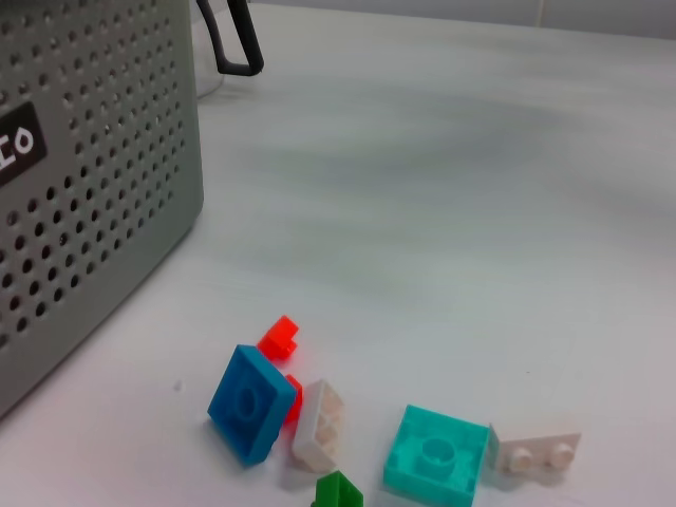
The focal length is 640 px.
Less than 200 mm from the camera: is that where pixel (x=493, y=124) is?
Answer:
no
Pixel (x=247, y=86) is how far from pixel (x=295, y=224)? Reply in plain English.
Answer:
Best guess: 257 mm.
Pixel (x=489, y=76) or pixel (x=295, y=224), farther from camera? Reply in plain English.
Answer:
Pixel (x=489, y=76).
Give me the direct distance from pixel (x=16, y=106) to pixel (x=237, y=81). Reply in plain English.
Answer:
399 mm or so.
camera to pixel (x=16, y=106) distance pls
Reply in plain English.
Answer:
Somewhere near 223 mm.
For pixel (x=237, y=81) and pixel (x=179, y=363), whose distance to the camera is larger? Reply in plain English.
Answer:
Pixel (x=237, y=81), by depth.
